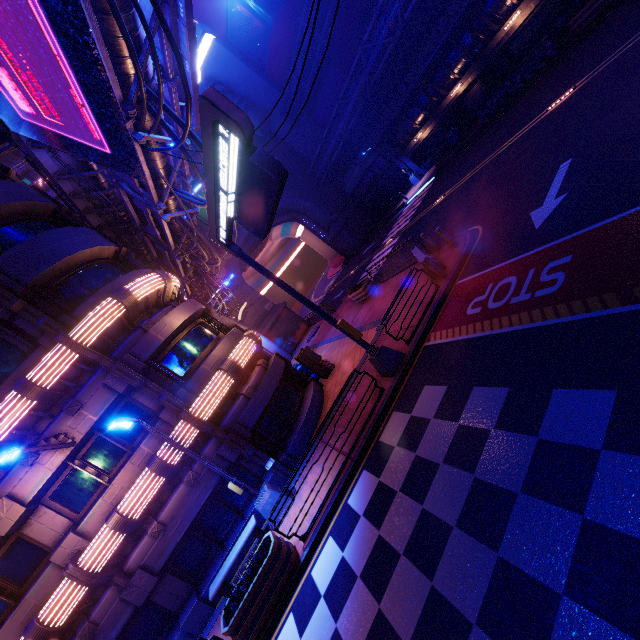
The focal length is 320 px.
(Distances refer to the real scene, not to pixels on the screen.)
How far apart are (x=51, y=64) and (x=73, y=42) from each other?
129 cm

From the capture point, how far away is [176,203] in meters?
15.0

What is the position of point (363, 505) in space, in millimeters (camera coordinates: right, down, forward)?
(1073, 4574, 7891)

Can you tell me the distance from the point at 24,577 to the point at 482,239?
62.5 ft

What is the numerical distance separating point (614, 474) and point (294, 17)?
43.0 meters

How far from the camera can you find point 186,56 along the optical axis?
364 inches

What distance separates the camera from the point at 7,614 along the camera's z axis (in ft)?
32.4

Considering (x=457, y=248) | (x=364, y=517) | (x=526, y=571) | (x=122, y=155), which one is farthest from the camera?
(x=457, y=248)

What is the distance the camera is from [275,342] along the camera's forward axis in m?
34.7

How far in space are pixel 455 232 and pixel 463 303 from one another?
596 cm

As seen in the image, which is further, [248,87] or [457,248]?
[248,87]

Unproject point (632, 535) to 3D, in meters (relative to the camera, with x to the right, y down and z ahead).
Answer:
(3.43, 2.37, 3.51)

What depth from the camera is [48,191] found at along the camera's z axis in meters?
40.2

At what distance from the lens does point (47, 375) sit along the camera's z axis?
33.3ft

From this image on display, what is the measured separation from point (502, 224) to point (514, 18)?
18264mm

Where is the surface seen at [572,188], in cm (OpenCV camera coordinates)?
(682, -355, 865)

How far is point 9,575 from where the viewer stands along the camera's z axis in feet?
33.5

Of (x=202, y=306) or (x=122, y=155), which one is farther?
(x=202, y=306)

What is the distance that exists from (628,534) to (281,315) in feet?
108

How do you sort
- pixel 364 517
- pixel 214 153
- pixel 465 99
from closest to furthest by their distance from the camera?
pixel 214 153 < pixel 364 517 < pixel 465 99

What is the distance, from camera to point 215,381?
11820 millimetres

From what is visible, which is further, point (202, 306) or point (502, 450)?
point (202, 306)

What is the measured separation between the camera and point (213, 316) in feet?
52.5
